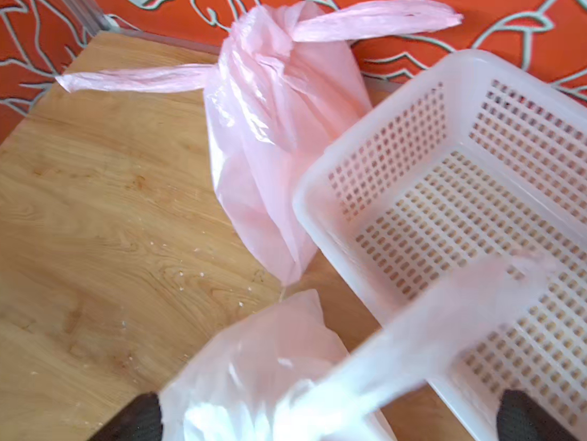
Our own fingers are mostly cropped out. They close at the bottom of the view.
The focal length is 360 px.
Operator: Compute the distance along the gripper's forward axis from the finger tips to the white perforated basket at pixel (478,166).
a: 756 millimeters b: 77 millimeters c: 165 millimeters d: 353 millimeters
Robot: d
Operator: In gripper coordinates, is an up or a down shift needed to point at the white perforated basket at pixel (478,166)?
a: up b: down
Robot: b
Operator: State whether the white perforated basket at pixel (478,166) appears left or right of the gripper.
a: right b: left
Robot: a
